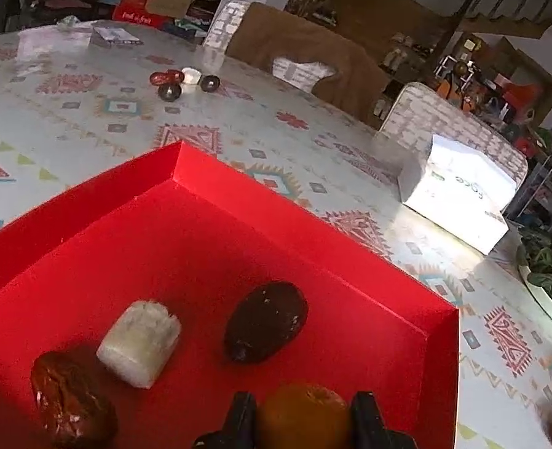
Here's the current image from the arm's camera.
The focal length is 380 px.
**Estimate the distance from the camera to the red tray near (404, 357). Tell me briefly.**
It's 22.2cm away.

**Camera distance of the wrinkled red date near (74, 403)? Tell me briefly.**
I'd say 10.6cm.

**20cm — is the tissue box near (460, 190) closer than that to the camera? Answer yes or no.**
no

**What's the z-distance of pixel (390, 230) from the camera? Tell me briefly.**
Depth: 36.7cm.

